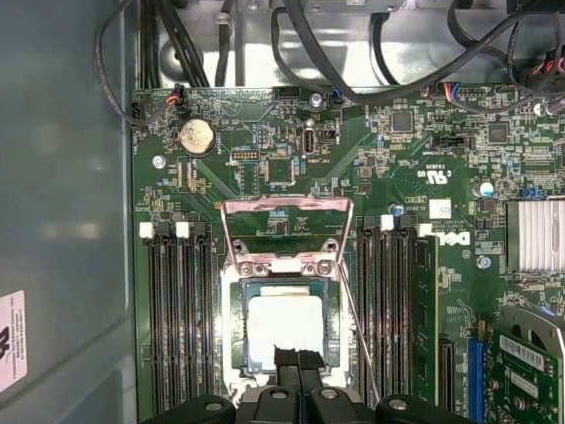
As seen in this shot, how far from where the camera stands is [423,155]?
0.243 metres

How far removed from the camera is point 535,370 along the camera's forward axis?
0.188 meters

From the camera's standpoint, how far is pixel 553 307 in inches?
9.63

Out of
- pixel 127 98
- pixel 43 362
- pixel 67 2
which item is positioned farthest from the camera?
pixel 127 98

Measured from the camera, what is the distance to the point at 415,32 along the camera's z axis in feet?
0.842

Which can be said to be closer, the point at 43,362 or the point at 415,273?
the point at 43,362

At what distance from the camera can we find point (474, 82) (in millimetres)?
256

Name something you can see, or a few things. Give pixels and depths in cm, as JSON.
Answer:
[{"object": "load plate", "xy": [284, 203], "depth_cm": 23.6}, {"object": "socket", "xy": [236, 321], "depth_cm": 23.8}, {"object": "motherboard", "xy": [256, 161], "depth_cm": 24.1}, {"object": "cpu", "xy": [284, 325], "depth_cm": 23.3}]

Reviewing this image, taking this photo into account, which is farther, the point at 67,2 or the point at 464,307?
the point at 464,307

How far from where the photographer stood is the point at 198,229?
0.224 m

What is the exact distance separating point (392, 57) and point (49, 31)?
0.194 meters

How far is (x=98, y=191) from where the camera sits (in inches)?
7.77

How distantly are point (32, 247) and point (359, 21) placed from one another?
8.90 inches

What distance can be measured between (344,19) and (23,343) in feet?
0.806

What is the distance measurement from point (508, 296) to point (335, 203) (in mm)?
124

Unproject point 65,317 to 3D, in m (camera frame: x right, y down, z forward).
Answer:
(-0.092, 0.045, 0.164)

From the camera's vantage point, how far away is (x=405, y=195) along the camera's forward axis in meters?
0.243

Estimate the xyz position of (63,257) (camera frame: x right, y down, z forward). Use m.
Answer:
(-0.092, 0.019, 0.164)
